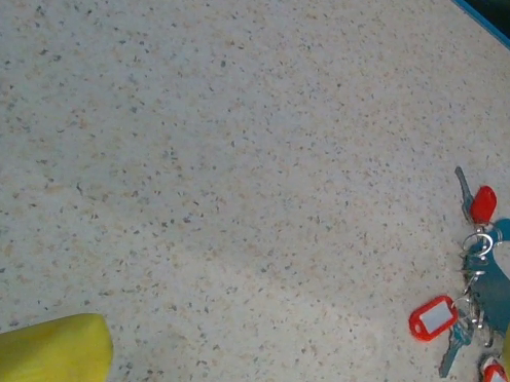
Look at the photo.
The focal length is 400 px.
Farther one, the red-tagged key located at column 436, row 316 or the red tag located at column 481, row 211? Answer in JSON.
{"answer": "red tag"}
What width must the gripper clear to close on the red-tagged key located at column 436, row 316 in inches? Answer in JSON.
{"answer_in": 0.9}
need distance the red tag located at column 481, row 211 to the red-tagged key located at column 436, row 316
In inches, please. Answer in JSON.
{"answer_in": 4.4}
